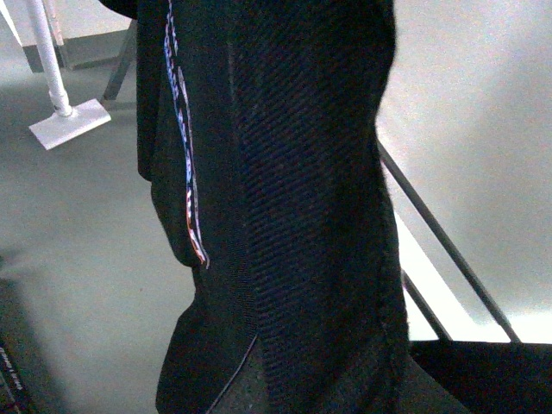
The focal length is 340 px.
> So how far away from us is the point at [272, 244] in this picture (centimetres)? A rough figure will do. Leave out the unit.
6
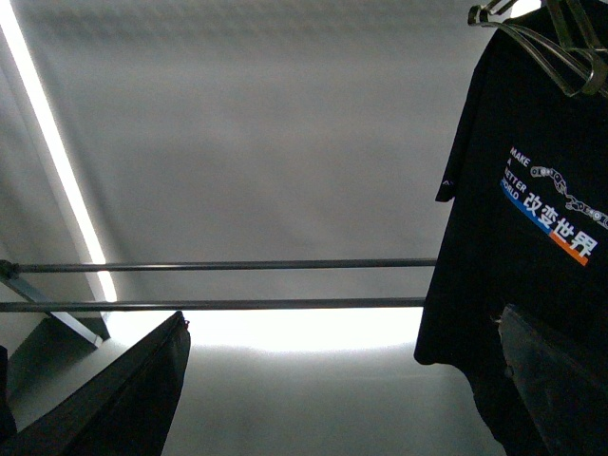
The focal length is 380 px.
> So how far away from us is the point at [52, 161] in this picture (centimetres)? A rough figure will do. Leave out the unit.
133
